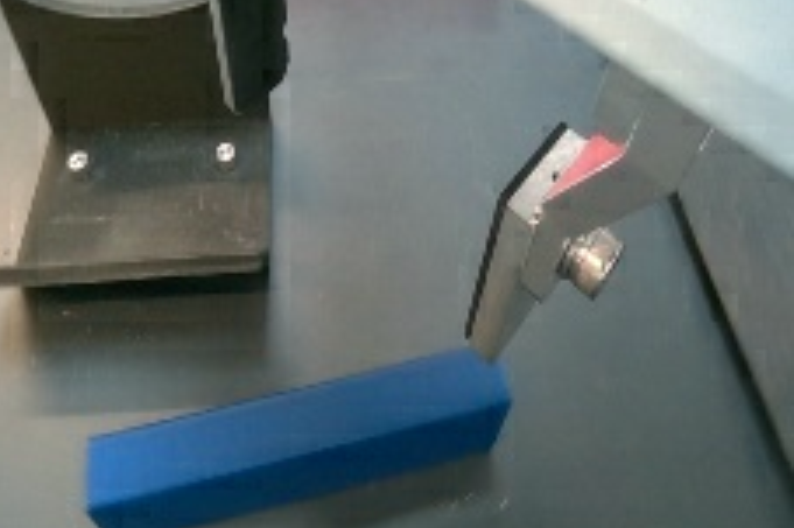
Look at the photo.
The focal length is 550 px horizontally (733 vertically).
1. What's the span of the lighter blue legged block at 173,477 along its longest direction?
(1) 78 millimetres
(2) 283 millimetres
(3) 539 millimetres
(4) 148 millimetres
4
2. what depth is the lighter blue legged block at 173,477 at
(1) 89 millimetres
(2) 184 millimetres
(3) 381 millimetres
2
